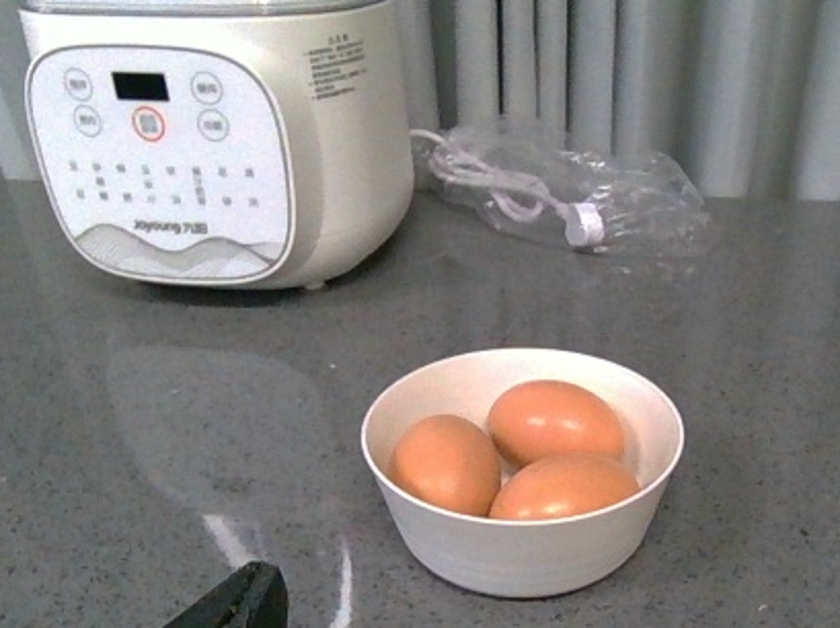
1. What's the sideways correction so the jaws line up with the bowl at x=493, y=555?
A) right: 0.02 m B) left: 0.02 m
B
2. How far is the egg at x=549, y=419 in front of your fingers, counting only the gripper's forward direction?
A) 0.11 m B) 0.20 m C) 0.07 m
B
3. How far forward until the jaws are level with the bowl at x=493, y=555?
A) 0.13 m B) 0.20 m C) 0.08 m
A
